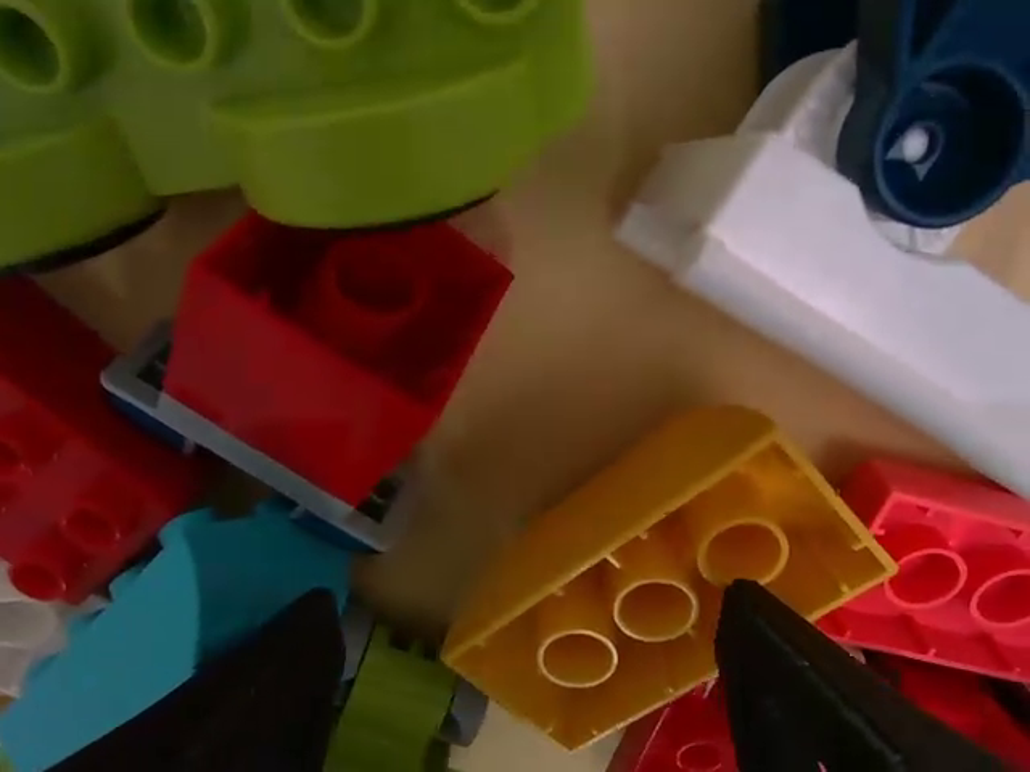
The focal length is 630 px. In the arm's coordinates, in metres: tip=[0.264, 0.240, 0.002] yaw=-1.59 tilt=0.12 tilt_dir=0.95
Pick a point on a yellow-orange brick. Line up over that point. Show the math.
Yellow-orange brick: at (650, 579)
Spot straight below the gripper: (535, 593)
Offset right in the picture: about 0.018 m
Offset up in the picture: about 0.006 m
Picture right, in the arm's axes = (cos(yaw), sin(yaw)) = (cos(-1.59), sin(-1.59)) = (-0.019, -1.000)
Picture up, in the arm's axes = (-sin(yaw), cos(yaw)) = (1.000, -0.019)
Move = offset right * picture right + offset up * picture up = 0.018 * (-0.019, -1.000) + 0.006 * (1.000, -0.019) = (0.006, -0.018) m
Goal = tip + move = (0.264, 0.240) + (0.006, -0.018) = (0.270, 0.222) m
Distance to move = sqrt(0.006^2 + (-0.018)^2) = 0.019 m
Lined up before moving (within 0.02 m)? 0.019 < 0.02, so yes
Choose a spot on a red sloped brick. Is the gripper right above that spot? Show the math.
Red sloped brick: at (329, 362)
Spot straight below the gripper: (535, 593)
Offset right in the picture: about -0.023 m
Offset up in the picture: about 0.044 m
Picture right, in the arm's axes = (cos(yaw), sin(yaw)) = (cos(-1.59), sin(-1.59)) = (-0.019, -1.000)
Picture up, in the arm's axes = (-sin(yaw), cos(yaw)) = (1.000, -0.019)
Move = offset right * picture right + offset up * picture up = -0.023 * (-0.019, -1.000) + 0.044 * (1.000, -0.019) = (0.044, 0.022) m
Goal = tip + move = (0.264, 0.240) + (0.044, 0.022) = (0.308, 0.262) m
Distance to move = sqrt(0.044^2 + 0.022^2) = 0.049 m
Lined up (within 0.02 m)? 0.049 >= 0.02, so no
